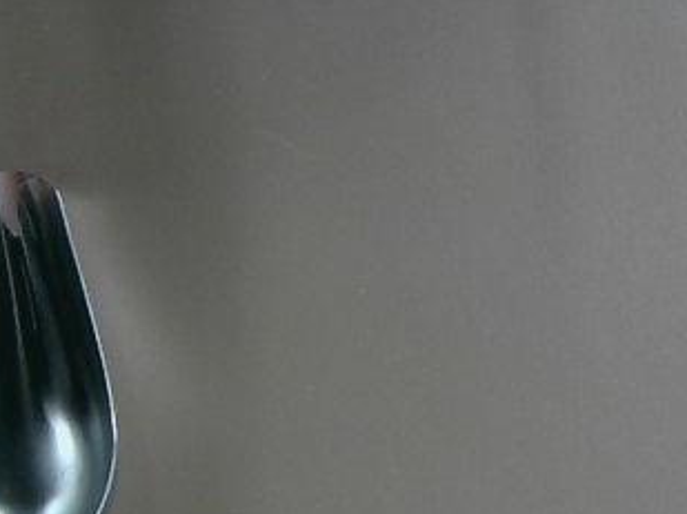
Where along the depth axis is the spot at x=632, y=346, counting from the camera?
362 millimetres

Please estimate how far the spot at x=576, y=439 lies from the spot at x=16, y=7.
253 millimetres

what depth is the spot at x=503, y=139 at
369 millimetres

